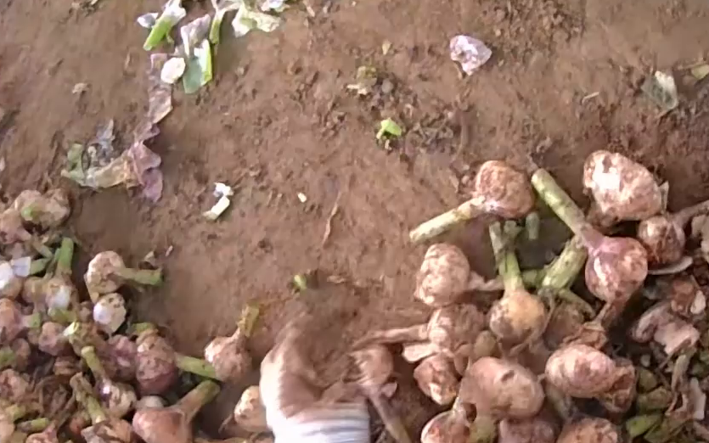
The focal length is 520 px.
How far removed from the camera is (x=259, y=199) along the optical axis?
553mm

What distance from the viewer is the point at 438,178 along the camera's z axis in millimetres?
495

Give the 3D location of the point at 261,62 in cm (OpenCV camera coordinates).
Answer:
(-10.8, -18.4, 57.4)

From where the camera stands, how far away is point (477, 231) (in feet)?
1.541

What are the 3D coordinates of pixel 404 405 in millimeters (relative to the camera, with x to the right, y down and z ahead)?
(47, 176, 477)

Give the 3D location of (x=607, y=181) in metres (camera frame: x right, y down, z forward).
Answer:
(0.203, -0.036, 0.387)

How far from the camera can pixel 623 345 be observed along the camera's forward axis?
406 millimetres

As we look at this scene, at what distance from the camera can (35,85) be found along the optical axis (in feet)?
2.307

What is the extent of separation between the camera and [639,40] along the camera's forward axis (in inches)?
17.23

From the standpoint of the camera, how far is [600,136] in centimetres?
44.8

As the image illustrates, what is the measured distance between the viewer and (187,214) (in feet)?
1.905

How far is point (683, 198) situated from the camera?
0.421 metres

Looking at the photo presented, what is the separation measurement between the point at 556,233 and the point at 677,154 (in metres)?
0.145
